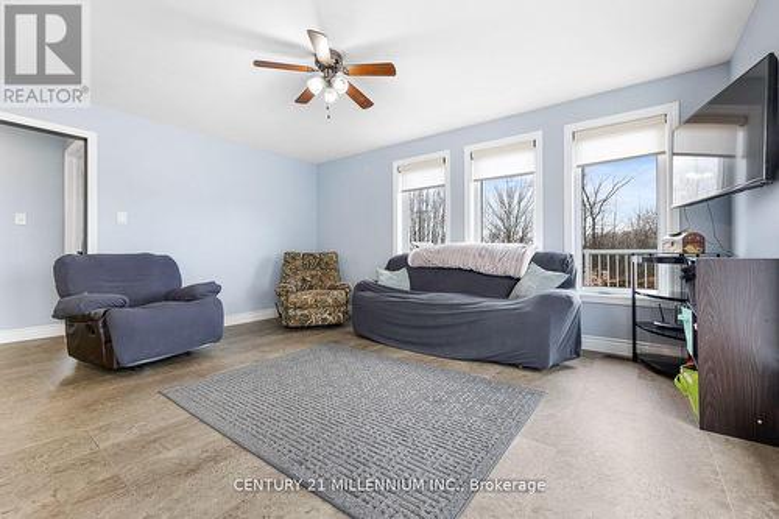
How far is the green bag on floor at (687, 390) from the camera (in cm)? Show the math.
Opposite edges: (695, 369), (695, 415)
Real size ≈ 28.4 cm
Size in the image = 415 - 369 = 46 px
Focal length ≈ 340 px
Depth = focal length * real size / size in the image = 340 * 28.4 / 46 = 209.9 cm
